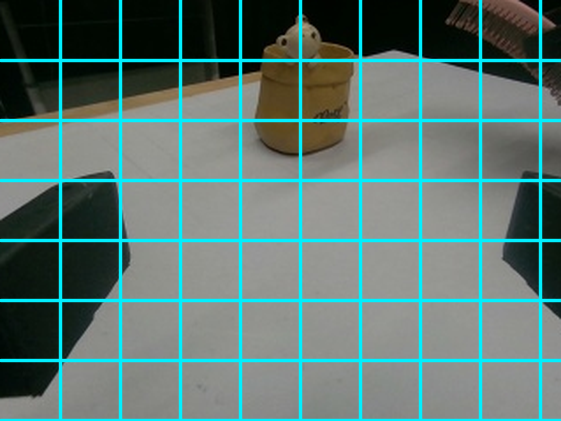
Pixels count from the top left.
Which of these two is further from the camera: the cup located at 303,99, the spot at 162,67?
spot at 162,67
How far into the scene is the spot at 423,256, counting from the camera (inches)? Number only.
8.8
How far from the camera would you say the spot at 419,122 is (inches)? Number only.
15.8
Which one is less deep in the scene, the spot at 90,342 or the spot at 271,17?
spot at 90,342
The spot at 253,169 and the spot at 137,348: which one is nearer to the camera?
spot at 137,348
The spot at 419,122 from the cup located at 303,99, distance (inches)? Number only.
6.5
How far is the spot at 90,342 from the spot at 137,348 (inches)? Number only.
0.9
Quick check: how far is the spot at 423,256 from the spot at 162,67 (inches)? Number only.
67.8
